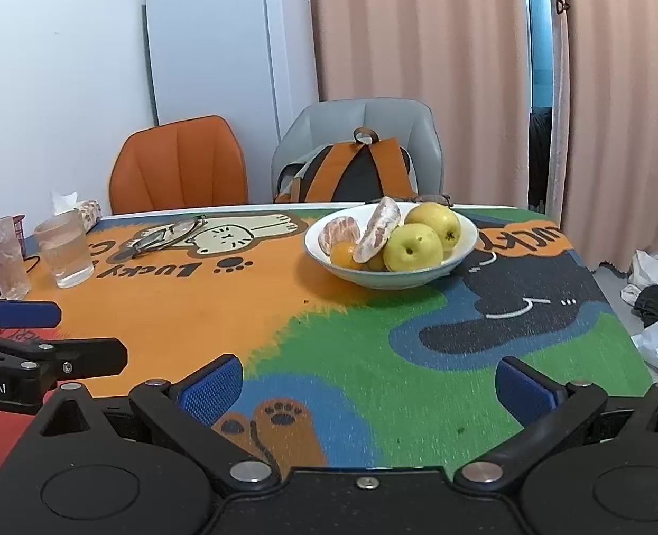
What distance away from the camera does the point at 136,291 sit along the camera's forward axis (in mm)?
472

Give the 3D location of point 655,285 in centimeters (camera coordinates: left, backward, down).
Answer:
(-148.1, -134.3, 8.7)

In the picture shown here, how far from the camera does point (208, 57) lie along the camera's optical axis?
1.162 m

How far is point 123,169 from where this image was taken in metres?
1.145

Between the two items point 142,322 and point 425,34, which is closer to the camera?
point 142,322

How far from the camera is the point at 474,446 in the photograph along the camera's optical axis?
0.227 meters

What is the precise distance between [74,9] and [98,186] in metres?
0.583

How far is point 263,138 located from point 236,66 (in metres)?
0.269

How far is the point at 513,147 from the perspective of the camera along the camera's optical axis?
147.7cm

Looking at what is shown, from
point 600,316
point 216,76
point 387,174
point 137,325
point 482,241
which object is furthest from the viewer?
point 216,76

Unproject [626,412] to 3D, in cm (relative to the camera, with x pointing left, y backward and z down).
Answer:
(-6.8, -6.8, 3.5)

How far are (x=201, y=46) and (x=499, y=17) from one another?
1164 mm

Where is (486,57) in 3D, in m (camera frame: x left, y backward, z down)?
(-0.626, -1.354, -0.864)

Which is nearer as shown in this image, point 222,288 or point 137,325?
point 137,325

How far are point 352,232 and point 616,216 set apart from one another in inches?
65.50

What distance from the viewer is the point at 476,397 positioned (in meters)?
0.265

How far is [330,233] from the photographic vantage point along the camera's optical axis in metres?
0.470

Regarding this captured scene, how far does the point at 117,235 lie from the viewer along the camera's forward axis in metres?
0.687

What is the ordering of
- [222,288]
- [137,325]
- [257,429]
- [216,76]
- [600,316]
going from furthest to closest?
[216,76] > [222,288] > [137,325] > [600,316] > [257,429]

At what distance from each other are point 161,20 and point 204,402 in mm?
1477

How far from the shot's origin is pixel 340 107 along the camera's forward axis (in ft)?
3.448

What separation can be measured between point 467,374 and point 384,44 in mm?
1536

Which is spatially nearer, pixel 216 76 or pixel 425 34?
pixel 216 76
